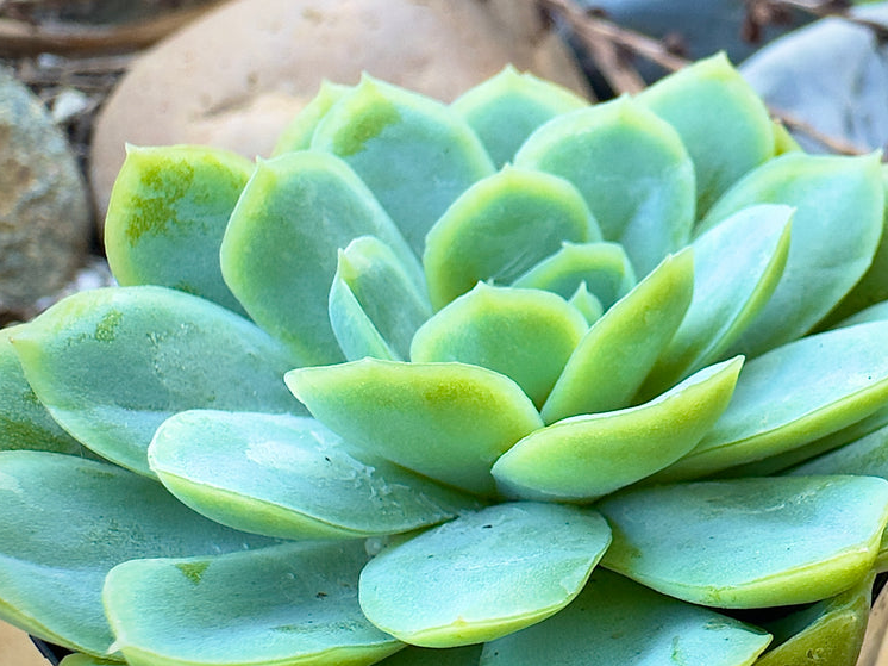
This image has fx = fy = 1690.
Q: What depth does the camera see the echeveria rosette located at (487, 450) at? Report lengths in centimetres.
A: The echeveria rosette located at (487, 450) sits about 17.2 cm away.
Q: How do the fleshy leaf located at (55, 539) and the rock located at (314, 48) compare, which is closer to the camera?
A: It's the fleshy leaf.
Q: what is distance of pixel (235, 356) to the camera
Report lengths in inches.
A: Around 7.3 in.
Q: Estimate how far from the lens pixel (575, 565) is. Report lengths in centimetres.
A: Roughly 16.5 cm.
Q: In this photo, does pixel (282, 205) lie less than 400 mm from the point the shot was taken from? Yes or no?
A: yes
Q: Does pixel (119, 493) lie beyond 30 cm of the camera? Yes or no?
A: no
